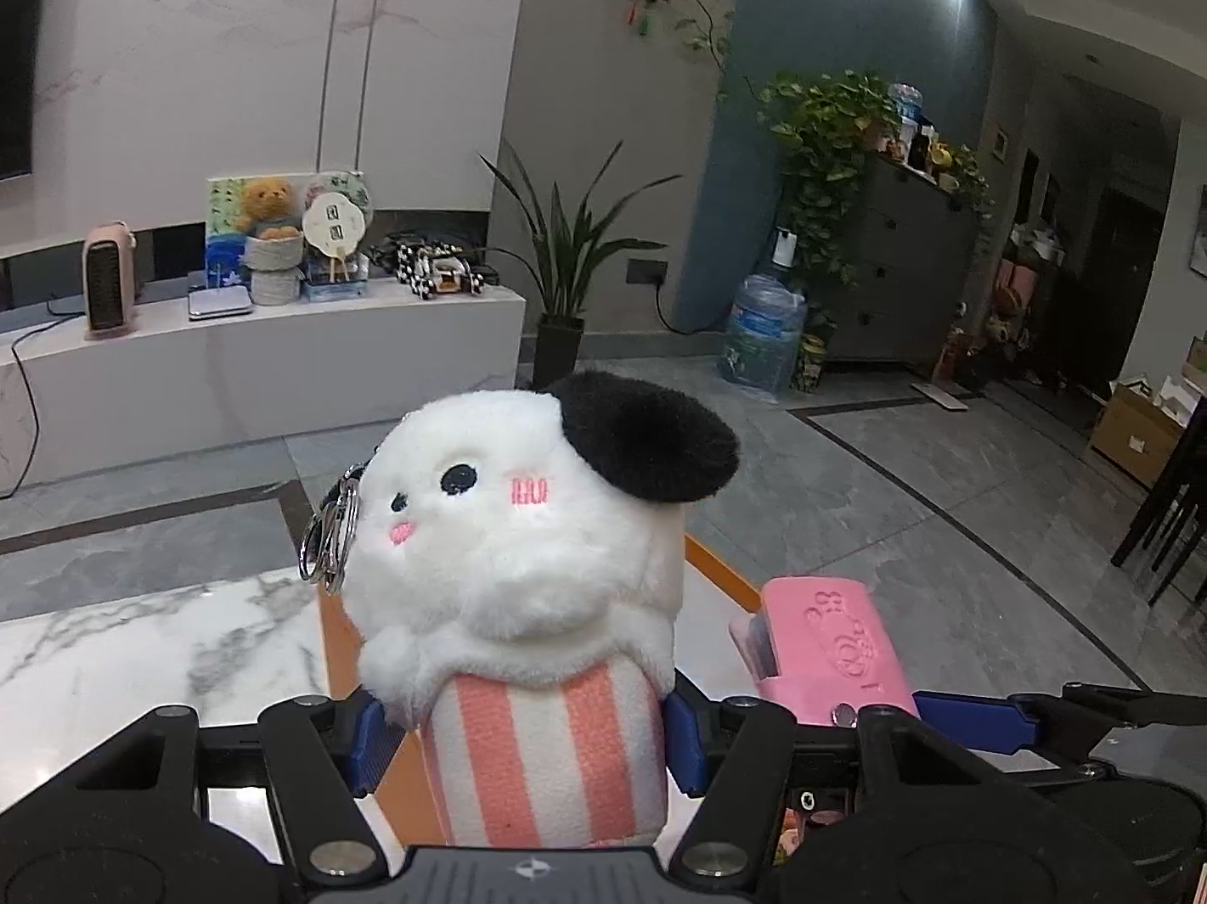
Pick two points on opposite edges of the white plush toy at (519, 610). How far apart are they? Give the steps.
Physical size ≈ 6.6 cm
Edges: (344, 574), (675, 642)
Size in the image = √((675 − 344)² + (642 − 574)²) = 338 px
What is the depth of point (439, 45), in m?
1.269
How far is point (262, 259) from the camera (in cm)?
126.5
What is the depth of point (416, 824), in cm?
27.6
